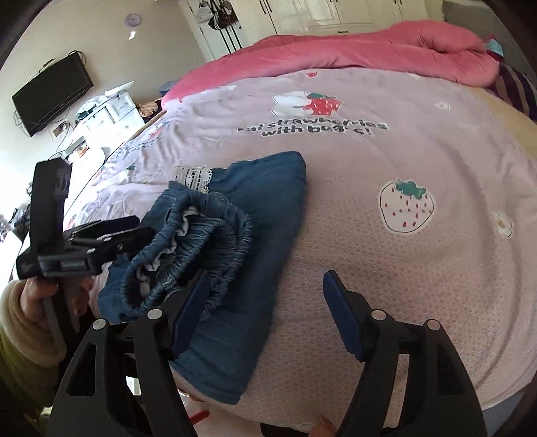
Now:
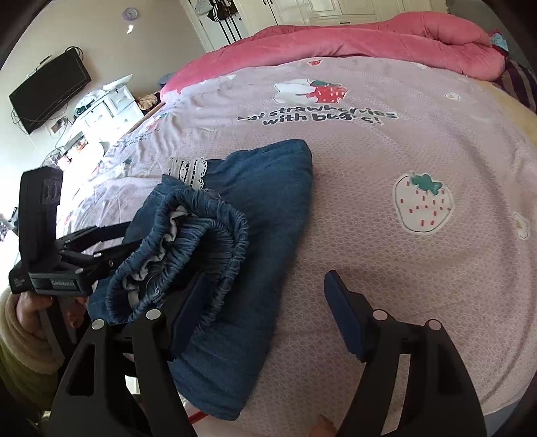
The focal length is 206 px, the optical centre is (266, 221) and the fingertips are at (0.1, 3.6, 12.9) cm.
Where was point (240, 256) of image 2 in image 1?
[244, 250]
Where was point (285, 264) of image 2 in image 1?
[281, 260]
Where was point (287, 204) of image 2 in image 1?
[284, 209]
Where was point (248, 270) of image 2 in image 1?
[249, 265]
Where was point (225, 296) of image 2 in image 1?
[229, 283]
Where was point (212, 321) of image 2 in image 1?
[217, 305]
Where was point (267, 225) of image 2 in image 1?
[265, 226]
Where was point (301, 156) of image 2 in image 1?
[296, 166]
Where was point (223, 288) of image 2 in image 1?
[227, 276]
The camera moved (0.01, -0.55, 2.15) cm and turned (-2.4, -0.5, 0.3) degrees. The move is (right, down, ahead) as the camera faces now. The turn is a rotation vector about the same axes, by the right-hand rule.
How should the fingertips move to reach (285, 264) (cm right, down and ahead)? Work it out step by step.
Same point in image 1: (281, 260)
Lens distortion: small
Corrected for the turn = (281, 260) rotated by (2.4, 0.5, -0.3) degrees = (283, 251)
Disparity in y = 251 - 264 = -13 px
Pixels from centre = 251 - 221 = 30 px
Depth = (focal length * move down - pixels from centre * move ahead) / disparity = (206 * (-0.55) - 30 * 2.15) / (-13) = (-113.3 - 64.5) / (-13) = -177.8 / (-13) = 13.7 cm
Right of the camera = (x - centre x) * depth / focal length = (285 - 266) * 13.7 / 206 = 1.3 cm
Down from the camera = (y - centre y) * depth / focal length = (264 - 221) * 13.7 / 206 = 2.9 cm
From the fingertips = (right, down, depth) - fingertips = (1.3, 2.9, 13.7) - (0.1, 3.6, 12.9) = (1.2, -0.7, 0.8) cm
If I closed now, would that point be between the fingertips? maybe
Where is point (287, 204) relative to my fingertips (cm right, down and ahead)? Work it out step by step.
Same point in image 1: (284, 209)
Lens distortion: small
Corrected for the turn = (284, 209) rotated by (2.4, 0.5, -0.3) degrees = (286, 200)
Disparity in y = 200 - 204 = -4 px, too small to triangulate
Estimated depth ~ 15.2 cm
Right of the camera = (x - centre x) * depth / focal length = (287 - 266) * 15.2 / 206 = 1.5 cm
Down from the camera = (y - centre y) * depth / focal length = (204 - 221) * 15.2 / 206 = -1.3 cm
From the fingertips = (right, down, depth) - fingertips = (1.5, -1.3, 15.2) - (0.1, 3.6, 12.9) = (1.4, -4.9, 2.3) cm
If I closed now, would that point be between the fingertips? no
